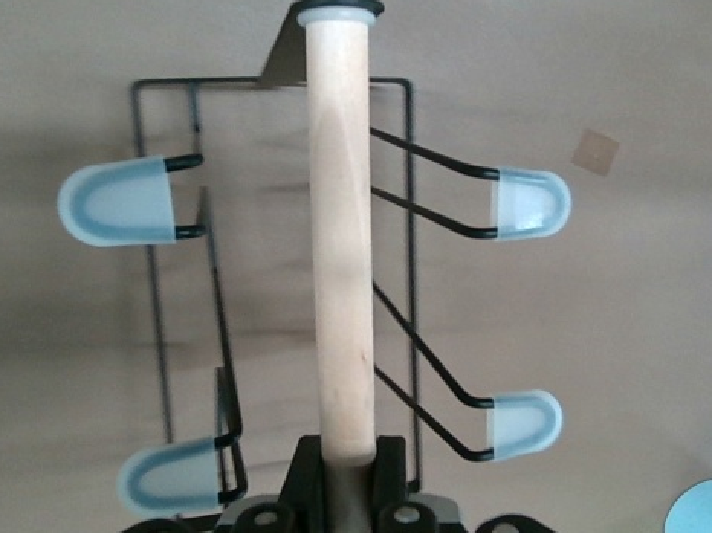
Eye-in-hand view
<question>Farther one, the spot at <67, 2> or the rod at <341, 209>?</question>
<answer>The spot at <67, 2>.</answer>
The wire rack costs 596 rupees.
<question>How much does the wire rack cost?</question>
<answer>The wire rack costs 596 rupees.</answer>
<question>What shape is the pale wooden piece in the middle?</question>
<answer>Long and cylindrical</answer>
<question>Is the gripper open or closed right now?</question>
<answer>The gripper looks closed around the wooden piece.</answer>
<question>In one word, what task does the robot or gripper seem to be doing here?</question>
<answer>Grasping</answer>
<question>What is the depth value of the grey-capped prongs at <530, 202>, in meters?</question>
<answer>0.161 m.</answer>
